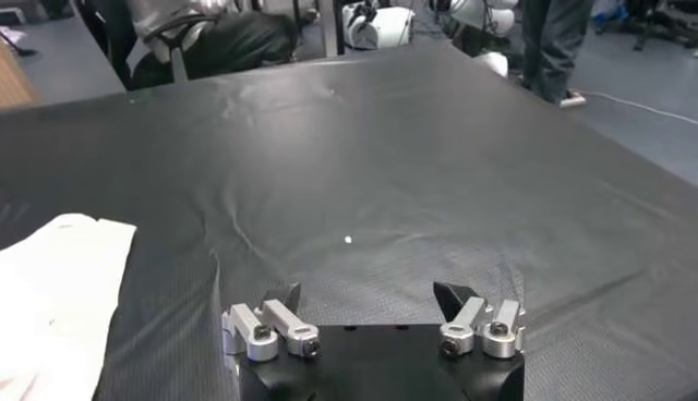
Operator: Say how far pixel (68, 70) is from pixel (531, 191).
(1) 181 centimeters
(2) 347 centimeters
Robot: (2)
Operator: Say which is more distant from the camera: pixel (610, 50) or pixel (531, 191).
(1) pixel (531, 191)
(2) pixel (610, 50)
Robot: (2)
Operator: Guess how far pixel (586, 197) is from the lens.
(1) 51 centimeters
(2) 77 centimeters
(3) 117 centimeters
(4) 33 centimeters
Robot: (4)
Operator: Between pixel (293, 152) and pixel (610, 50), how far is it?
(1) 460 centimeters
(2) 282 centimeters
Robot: (2)
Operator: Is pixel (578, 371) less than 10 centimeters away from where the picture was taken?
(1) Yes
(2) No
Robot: (2)
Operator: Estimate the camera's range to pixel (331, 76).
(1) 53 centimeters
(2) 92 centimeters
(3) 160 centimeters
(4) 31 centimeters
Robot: (1)
